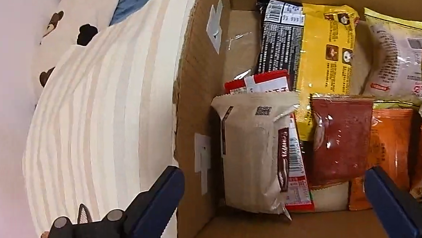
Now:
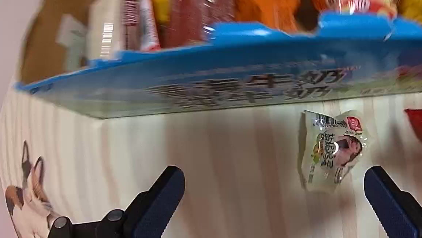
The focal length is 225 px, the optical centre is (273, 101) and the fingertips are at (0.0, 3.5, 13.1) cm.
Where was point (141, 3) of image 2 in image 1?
[290, 131]
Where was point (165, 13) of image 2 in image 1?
[306, 137]
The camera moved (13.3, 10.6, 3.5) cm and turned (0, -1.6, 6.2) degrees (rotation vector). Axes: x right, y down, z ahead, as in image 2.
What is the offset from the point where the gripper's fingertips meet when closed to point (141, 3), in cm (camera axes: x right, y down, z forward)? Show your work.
Same point in image 1: (290, 131)
Lens distortion: too large to triangulate
Depth by eye ≈ 15.3 cm
Right of the camera ≈ -11.1 cm
Down from the camera ≈ -8.3 cm
From the fingertips = (right, down, depth) − fingertips = (-11.1, -8.3, 15.3) − (0.0, 3.5, 13.1) = (-11.1, -11.8, 2.2) cm
If I closed now, would that point be between the fingertips? no
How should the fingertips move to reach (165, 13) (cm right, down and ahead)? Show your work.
Same point in image 1: (306, 137)
Lens distortion: too large to triangulate
Depth by eye ≈ 16.9 cm
Right of the camera ≈ -9.3 cm
Down from the camera ≈ -7.7 cm
From the fingertips = (right, down, depth) − fingertips = (-9.3, -7.7, 16.9) − (0.0, 3.5, 13.1) = (-9.3, -11.2, 3.8) cm
If I closed now, would that point be between the fingertips? no
